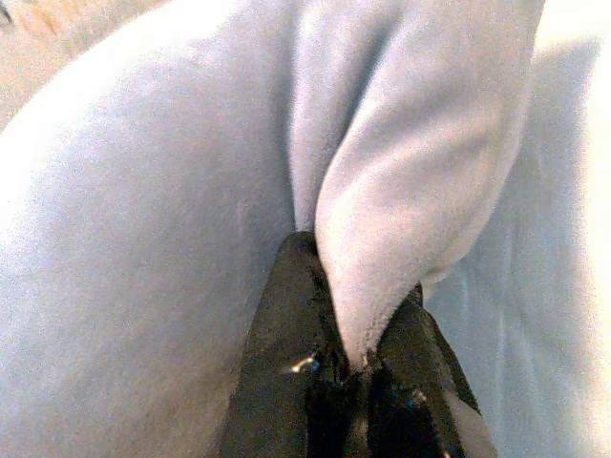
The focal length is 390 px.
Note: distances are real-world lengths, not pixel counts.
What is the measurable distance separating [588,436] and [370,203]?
141mm

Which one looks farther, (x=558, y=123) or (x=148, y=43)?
(x=558, y=123)

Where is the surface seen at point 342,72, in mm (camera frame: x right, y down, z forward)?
(8, -34, 85)

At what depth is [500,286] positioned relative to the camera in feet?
0.630

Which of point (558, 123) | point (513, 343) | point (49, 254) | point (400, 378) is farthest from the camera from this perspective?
point (558, 123)

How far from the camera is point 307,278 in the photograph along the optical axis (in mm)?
69

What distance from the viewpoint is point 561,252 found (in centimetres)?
18.5

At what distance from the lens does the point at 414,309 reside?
6.7 centimetres

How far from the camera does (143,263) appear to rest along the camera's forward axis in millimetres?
82

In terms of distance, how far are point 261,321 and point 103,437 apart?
0.037m

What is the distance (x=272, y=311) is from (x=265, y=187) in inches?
1.40

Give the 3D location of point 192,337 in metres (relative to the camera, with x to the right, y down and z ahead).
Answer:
(-0.024, 0.023, 0.081)

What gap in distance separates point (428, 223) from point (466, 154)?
1.9cm

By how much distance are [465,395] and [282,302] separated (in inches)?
1.29

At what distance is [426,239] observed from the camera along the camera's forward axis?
6.9 cm

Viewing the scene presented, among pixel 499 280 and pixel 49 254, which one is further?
pixel 499 280

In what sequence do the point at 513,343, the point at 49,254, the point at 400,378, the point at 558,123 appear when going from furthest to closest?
1. the point at 558,123
2. the point at 513,343
3. the point at 49,254
4. the point at 400,378

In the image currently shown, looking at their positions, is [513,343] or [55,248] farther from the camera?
[513,343]

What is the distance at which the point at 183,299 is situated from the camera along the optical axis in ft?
0.274

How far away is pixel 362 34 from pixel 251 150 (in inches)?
1.41

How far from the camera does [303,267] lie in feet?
0.239

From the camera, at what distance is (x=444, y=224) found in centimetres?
7.1

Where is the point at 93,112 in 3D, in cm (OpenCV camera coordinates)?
(-5.1, -2.7, 9.2)
